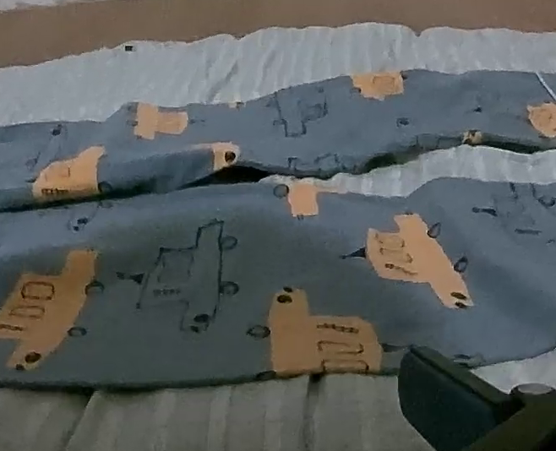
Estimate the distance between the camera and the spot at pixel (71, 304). About 0.279m.
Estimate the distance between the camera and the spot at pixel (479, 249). About 0.284m.
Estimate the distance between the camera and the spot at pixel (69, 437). About 0.198m.
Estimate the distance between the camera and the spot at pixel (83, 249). About 0.317m.
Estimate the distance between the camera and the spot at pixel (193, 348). About 0.240m.
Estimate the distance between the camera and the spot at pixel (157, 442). About 0.193m.
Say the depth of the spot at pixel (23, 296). About 0.283m.
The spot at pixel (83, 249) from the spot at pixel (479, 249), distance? About 0.198m.
